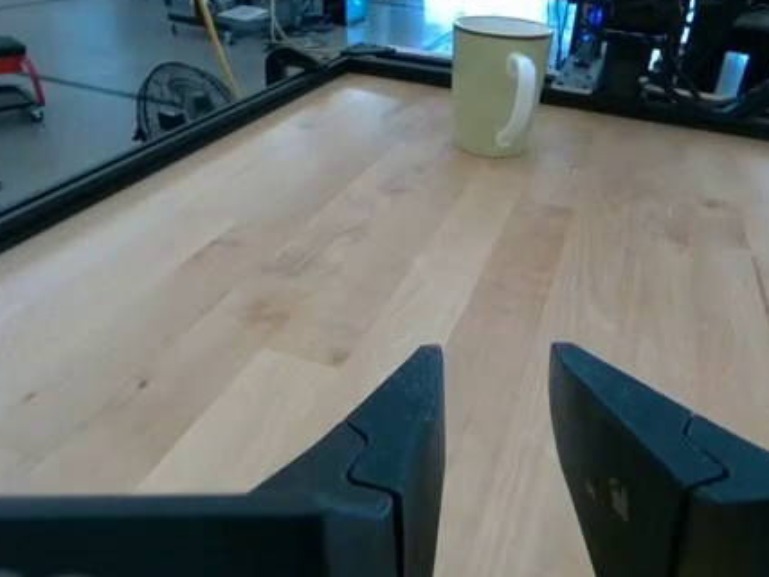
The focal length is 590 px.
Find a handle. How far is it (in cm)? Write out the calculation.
Position in the image: (524, 94)
Edge pixels: (512, 143), (524, 55)
Size in the image = √((524 - 512)² + (143 - 55)²) = 89 px
Actual size ≈ 8.2 cm
Depth = focal length × actual size / size in the image = 590 × 8.2 / 89 = 54.4 cm
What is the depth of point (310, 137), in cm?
59.6
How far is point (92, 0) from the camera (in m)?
4.579
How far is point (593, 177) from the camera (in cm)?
55.4
